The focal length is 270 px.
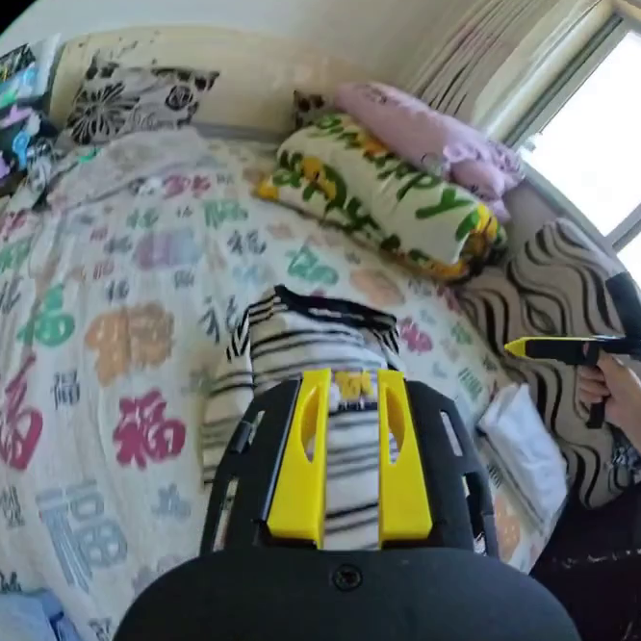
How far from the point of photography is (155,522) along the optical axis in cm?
28.8

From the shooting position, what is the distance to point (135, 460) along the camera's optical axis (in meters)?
0.333

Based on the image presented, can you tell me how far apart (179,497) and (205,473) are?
60mm

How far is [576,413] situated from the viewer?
52.5cm

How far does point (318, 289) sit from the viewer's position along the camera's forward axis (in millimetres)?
713

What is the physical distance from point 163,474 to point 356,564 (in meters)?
0.429

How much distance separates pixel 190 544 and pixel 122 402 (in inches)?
9.91

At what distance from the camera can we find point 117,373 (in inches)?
15.97

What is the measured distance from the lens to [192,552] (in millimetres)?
271

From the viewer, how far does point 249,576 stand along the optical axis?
0.129ft

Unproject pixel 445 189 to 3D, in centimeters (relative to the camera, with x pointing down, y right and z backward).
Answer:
(-43.2, 37.6, -75.7)

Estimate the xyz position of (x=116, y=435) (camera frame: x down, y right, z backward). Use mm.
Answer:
(166, -336, -344)

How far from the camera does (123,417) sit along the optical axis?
0.367m

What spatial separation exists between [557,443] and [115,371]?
1.146 m

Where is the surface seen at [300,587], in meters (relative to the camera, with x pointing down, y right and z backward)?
(0.052, -0.006, -0.037)

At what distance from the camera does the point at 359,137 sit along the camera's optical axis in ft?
2.934
